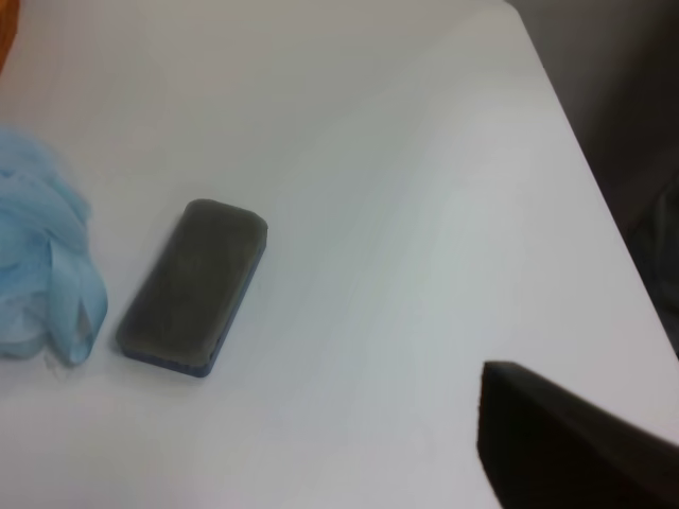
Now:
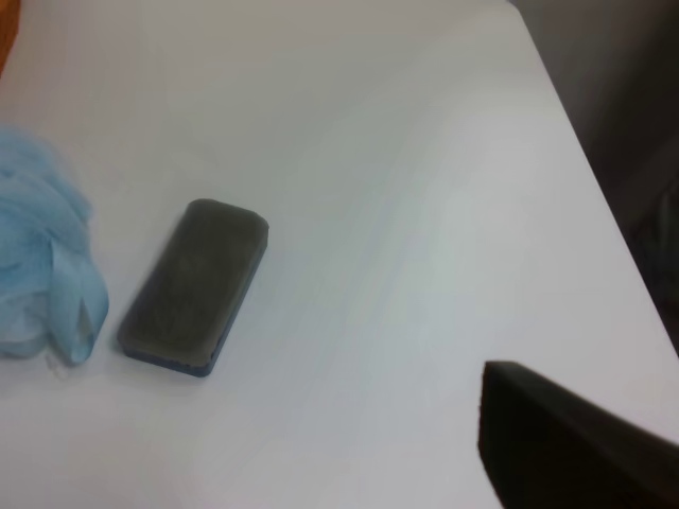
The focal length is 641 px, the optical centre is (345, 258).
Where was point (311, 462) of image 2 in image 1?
out of view
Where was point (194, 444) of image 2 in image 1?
out of view
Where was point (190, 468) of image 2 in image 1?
out of view
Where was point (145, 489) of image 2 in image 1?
out of view
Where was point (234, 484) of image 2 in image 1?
out of view
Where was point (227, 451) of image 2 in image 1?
out of view
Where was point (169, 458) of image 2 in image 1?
out of view
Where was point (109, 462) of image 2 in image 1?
out of view
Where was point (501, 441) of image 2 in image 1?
on the gripper
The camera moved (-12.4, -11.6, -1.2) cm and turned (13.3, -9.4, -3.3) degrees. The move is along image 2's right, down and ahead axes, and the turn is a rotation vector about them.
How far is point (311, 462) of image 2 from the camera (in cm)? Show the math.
Same point in image 1: out of view, so can't triangulate
Depth by eye ≈ 30.9 cm
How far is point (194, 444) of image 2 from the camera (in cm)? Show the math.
Same point in image 1: out of view, so can't triangulate
Depth by eye ≈ 30.8 cm
